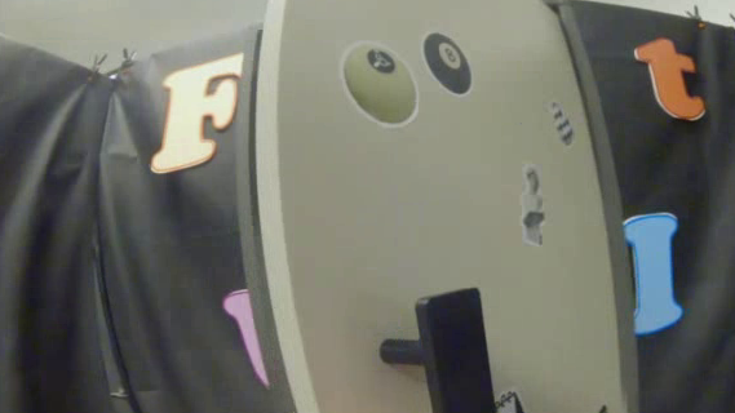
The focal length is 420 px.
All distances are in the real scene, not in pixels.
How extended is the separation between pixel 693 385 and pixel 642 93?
2.393 ft

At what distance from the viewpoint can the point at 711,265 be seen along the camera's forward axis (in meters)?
0.638

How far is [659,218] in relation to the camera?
2.205 feet

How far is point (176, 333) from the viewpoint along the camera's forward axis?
2.622ft

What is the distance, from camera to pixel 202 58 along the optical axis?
3.005 ft

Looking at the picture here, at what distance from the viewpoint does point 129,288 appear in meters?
0.834

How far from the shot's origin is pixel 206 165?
850mm

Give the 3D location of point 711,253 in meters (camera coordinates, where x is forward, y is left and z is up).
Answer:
(0.644, -0.681, -0.076)

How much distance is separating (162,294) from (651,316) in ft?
3.289

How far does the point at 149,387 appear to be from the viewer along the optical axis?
2.587 feet

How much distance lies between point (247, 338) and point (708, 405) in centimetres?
99.1

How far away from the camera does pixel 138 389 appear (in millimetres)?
792

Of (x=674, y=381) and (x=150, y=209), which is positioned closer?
(x=674, y=381)

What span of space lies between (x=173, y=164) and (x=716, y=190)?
3.791 ft

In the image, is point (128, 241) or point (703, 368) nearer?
point (703, 368)

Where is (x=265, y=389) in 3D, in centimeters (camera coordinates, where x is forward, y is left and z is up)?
(74.9, 22.2, -38.9)

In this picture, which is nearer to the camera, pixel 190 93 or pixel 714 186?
pixel 714 186

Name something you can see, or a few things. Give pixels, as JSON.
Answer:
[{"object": "cabinet door", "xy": [430, 238]}]
